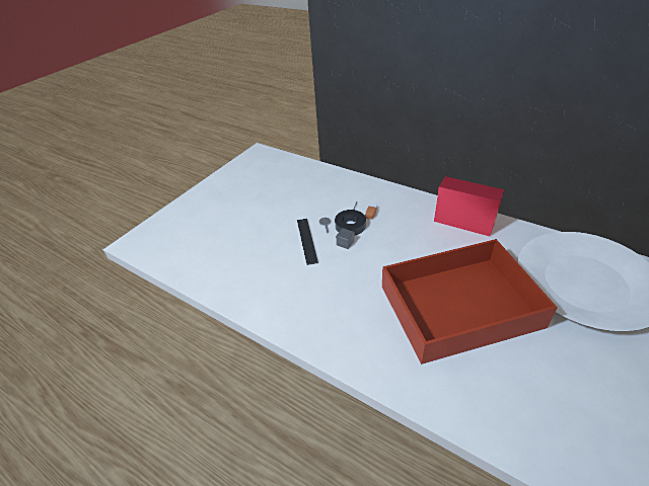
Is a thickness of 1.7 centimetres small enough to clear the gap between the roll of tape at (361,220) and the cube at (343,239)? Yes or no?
No.
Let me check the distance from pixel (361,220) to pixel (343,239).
7.6 centimetres.
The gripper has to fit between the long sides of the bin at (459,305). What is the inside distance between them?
15.9 centimetres.
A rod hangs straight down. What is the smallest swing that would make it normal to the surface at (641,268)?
21 deg.
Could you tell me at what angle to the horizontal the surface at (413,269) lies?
90 deg.
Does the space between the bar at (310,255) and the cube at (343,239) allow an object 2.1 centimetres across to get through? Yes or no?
Yes.
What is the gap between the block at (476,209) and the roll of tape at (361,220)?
14.5 centimetres.
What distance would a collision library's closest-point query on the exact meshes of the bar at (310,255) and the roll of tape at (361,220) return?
5.4 centimetres.
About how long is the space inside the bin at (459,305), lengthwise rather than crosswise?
21.3 centimetres.
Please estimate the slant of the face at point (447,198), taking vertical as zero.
0 deg.
